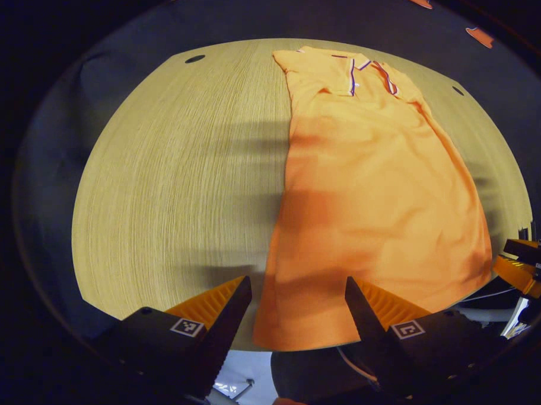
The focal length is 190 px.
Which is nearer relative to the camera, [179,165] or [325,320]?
[325,320]

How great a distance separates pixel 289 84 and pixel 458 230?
1.161 feet

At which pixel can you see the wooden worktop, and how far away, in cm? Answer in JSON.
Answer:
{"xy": [174, 182], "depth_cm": 20.8}

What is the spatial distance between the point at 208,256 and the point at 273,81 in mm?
313

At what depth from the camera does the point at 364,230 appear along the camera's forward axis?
0.168m

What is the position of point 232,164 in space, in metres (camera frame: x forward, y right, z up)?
(0.211, -0.044, 0.049)

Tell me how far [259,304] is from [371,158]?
0.719 feet

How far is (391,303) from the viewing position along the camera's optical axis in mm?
87

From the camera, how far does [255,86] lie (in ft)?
0.852

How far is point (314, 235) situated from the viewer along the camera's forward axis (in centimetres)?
17.2

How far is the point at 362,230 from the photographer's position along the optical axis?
168 mm

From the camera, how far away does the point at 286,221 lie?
0.181 metres

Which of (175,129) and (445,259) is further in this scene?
(175,129)

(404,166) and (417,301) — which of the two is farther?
(404,166)

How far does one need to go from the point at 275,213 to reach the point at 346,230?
0.241ft

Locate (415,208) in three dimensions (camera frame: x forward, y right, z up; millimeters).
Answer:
(171, 165, -8)

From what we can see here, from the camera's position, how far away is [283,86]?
10.12 inches

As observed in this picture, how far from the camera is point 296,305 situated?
0.488 ft

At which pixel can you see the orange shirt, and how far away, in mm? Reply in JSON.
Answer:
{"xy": [376, 188], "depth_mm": 183}
